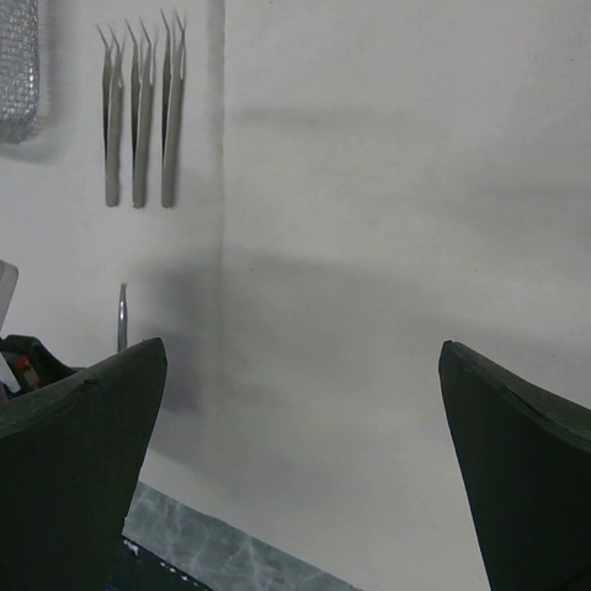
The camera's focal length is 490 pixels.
- the thin steel tweezers at column 112, row 67 left-right relation to gripper: left
- the thin steel tweezers at column 112, row 67 distance to camera (centimeters): 33.1
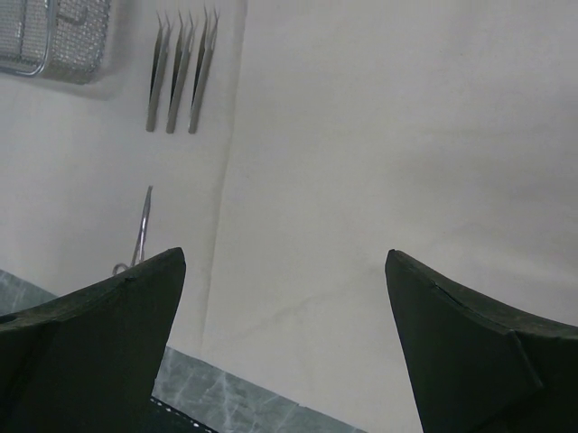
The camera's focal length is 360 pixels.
- the tweezers at column 163, row 36 left-right relation to gripper: left
- the tweezers at column 163, row 36 distance to camera (centimeters): 36.2
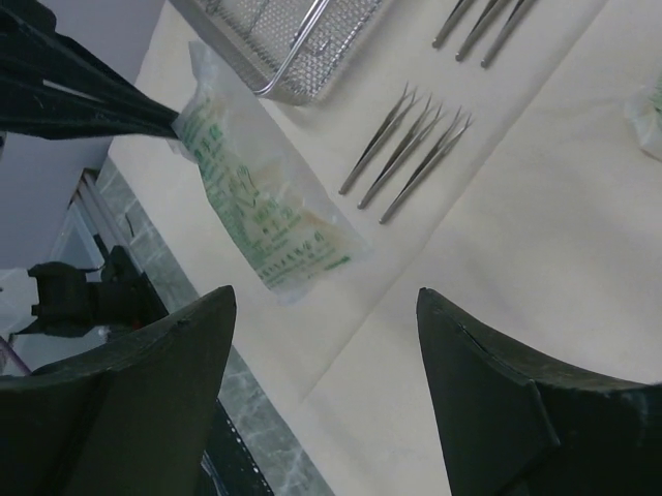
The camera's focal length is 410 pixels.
- the thin steel tweezers at column 417, row 134 left-right relation to gripper: right
- the green-white packet at column 274, row 209 distance to camera (centimeters): 17.2
